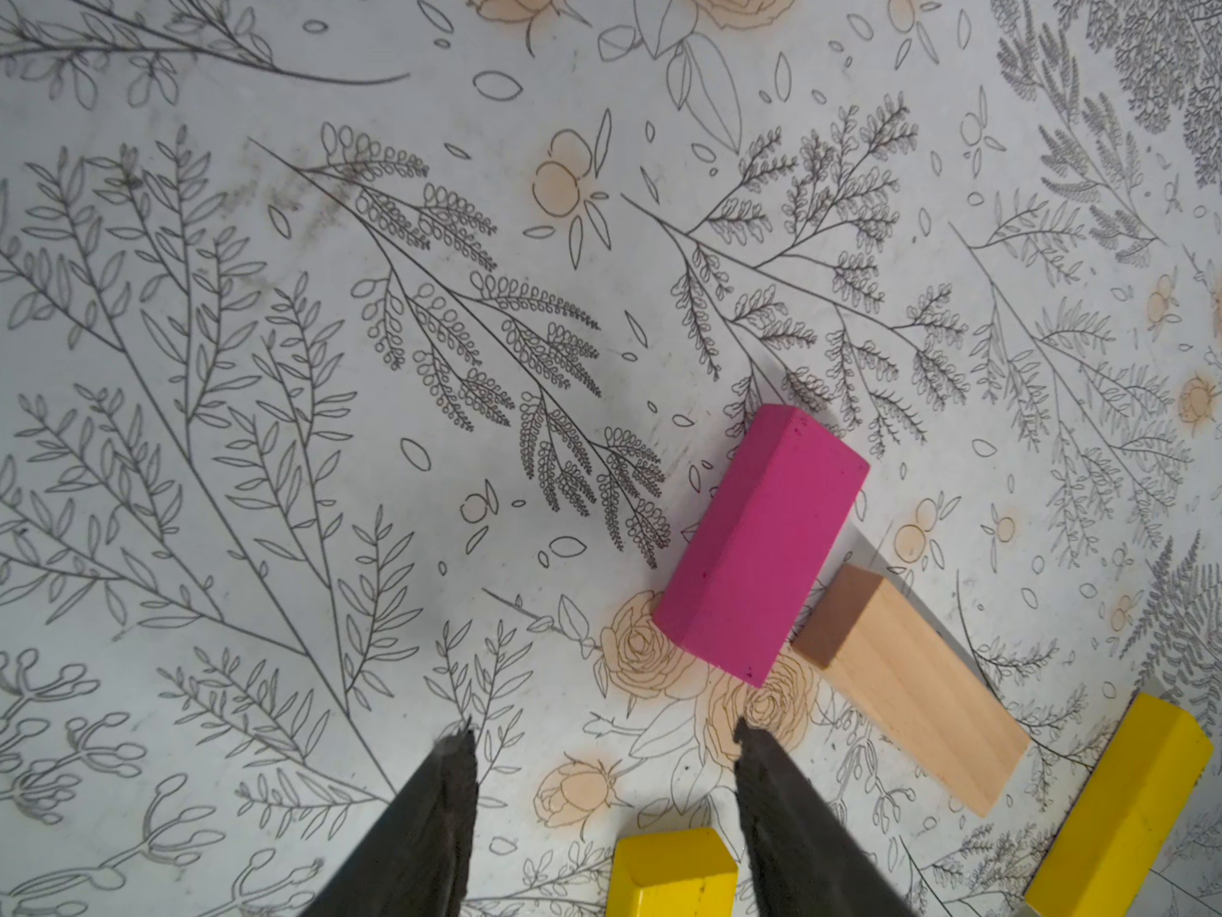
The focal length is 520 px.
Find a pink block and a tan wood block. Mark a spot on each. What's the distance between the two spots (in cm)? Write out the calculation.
Pink block: pixel (774, 520), depth ≈ 12.4 cm
Tan wood block: pixel (871, 641), depth ≈ 13.9 cm
Offset across the image ≈ 4.5 cm
Depth offset = 13.9 − 12.4 = 1.5 cm
Straight-line distance = √(offset across the image² + depth offset²) = √(4.5² + 1.5²) = 4.7 cm
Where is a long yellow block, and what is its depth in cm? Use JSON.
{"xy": [1135, 794], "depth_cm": 19.2}
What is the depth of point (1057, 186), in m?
0.161
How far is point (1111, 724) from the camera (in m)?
0.204
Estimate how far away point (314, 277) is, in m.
0.099
